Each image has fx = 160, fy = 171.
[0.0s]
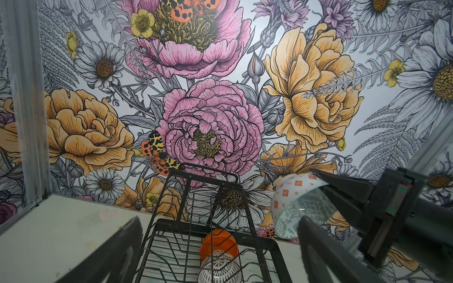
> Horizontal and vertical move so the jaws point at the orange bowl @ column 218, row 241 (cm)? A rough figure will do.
Left: 0 cm and down: 37 cm.
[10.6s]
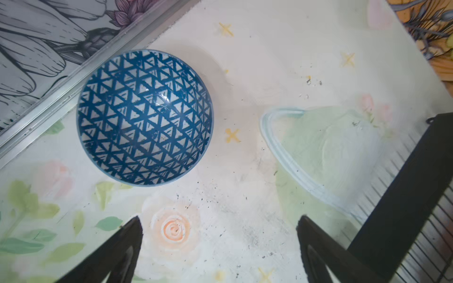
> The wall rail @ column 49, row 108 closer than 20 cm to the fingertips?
No.
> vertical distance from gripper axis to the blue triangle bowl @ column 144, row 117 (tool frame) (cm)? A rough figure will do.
Up: 2 cm.
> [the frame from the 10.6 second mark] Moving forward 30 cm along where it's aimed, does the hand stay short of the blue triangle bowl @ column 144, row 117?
No.
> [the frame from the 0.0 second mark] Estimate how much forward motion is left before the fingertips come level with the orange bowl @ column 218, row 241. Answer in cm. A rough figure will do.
Roughly 22 cm.
